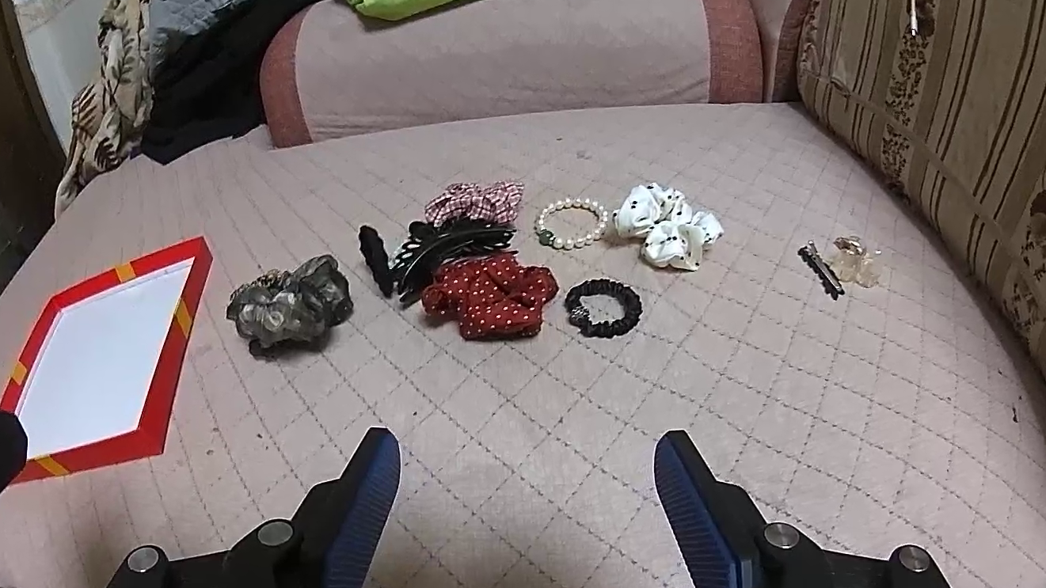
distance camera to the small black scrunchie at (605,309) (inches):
14.1
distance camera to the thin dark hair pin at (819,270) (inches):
13.9
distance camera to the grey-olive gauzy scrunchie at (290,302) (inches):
12.0
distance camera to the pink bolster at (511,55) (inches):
24.5
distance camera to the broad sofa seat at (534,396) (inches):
12.0
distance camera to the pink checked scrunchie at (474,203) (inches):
15.4
